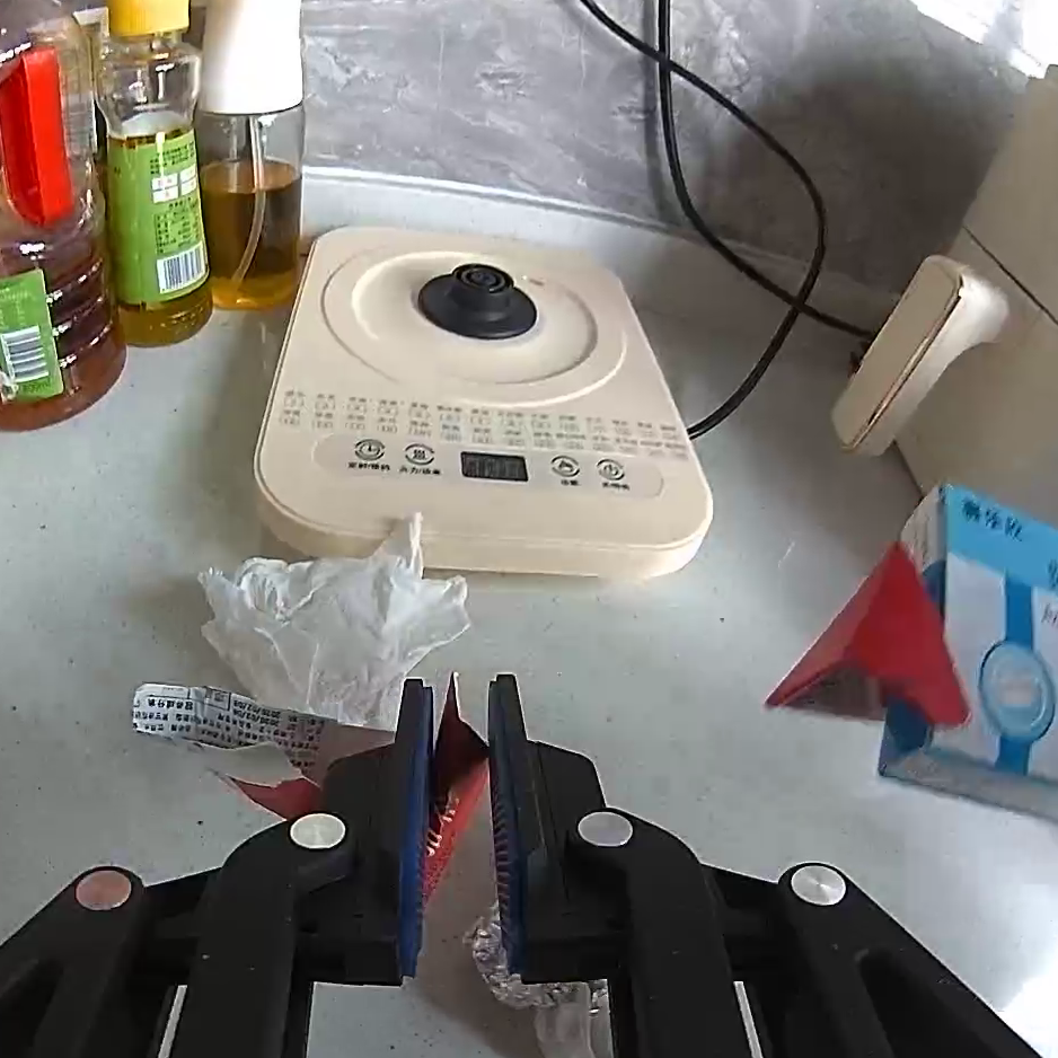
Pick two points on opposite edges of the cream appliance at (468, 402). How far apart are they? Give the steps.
Real size ≈ 16.7 cm
Endpoints: (273, 386), (680, 421)
Apparent size = √((680 - 273)² + (421 - 386)²) = 409 px
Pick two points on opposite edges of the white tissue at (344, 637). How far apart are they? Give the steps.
Real size ≈ 7.2 cm
Endpoints: (232, 667), (464, 606)
Apparent size = √((464 - 232)² + (667 - 606)²) = 240 px
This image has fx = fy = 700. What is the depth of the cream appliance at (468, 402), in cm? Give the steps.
Depth = focal length × real size / apparent size = 700 × 16.7 / 409 = 28.6 cm
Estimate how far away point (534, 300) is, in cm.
33.1
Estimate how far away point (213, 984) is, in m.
0.05
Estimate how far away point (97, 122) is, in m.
0.25
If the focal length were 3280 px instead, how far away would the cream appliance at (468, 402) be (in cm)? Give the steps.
Depth = focal length × real size / apparent size = 3280 × 16.7 / 409 = 133.9 cm
